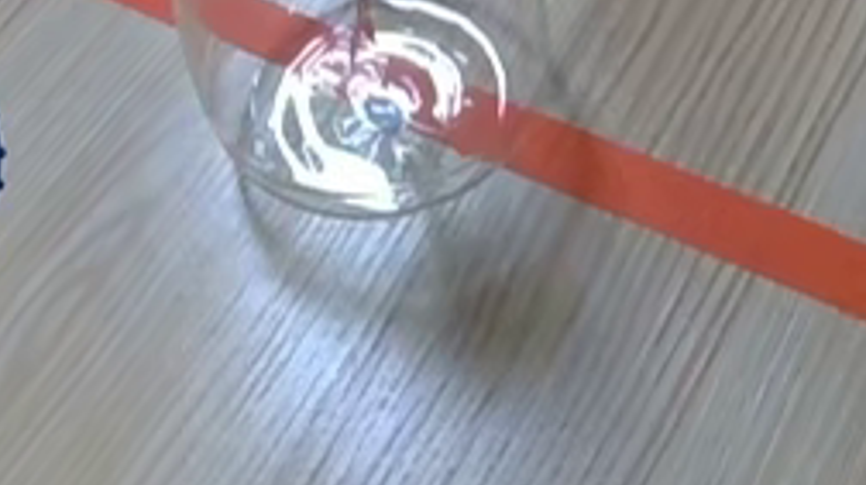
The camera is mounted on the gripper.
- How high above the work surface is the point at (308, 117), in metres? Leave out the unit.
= 0.048
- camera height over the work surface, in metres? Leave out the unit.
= 0.310
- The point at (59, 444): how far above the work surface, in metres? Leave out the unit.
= 0.000
